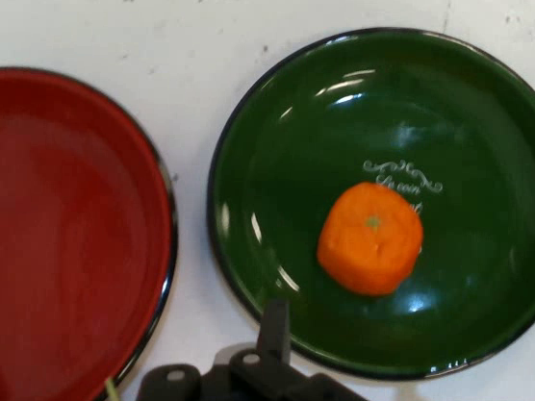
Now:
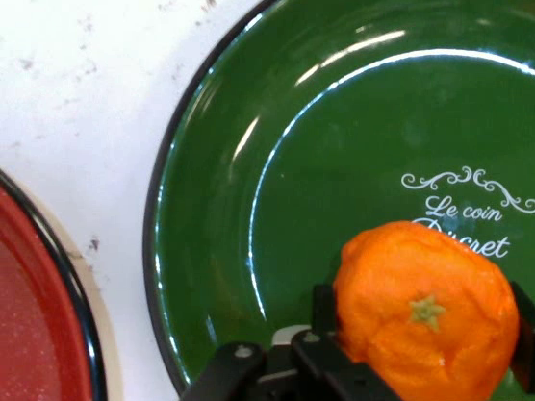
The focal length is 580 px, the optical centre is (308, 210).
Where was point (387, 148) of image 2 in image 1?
[357, 145]
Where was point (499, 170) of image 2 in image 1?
[421, 164]
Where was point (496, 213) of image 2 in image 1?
[417, 188]
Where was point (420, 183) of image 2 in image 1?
[374, 167]
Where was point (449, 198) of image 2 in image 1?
[390, 177]
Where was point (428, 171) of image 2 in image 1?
[379, 160]
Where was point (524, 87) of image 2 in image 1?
[441, 120]
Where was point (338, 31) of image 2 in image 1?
[336, 75]
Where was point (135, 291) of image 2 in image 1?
[196, 209]
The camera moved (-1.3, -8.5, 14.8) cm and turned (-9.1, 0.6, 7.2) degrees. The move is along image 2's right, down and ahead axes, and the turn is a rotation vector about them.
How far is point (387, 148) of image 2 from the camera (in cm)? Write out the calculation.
Same point in image 1: (357, 145)
Lens distortion: small
With the camera's turn undone = (357, 145) rotated by (9.1, -0.6, -7.2) degrees = (338, 44)
Disparity in y = 44 - 148 = -104 px
Pixels from centre = 44 - 210 = -166 px
Depth = (focal length * move down - pixels from centre * move ahead) / disparity = (580 * (-8.5) - (-166) * 14.8) / (-104) = (-4930 - (-2456.8)) / (-104) = -2473.2 / (-104) = 23.8 cm
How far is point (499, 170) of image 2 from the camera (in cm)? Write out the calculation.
Same point in image 1: (421, 164)
Lens distortion: small
With the camera's turn undone = (421, 164) rotated by (9.1, -0.6, -7.2) degrees = (405, 56)
Disparity in y = 56 - 170 = -114 px
Pixels from centre = 56 - 210 = -154 px
Depth = (focal length * move down - pixels from centre * move ahead) / disparity = (580 * (-8.5) - (-154) * 14.8) / (-114) = (-4930 - (-2279.2)) / (-114) = -2650.8 / (-114) = 23.3 cm
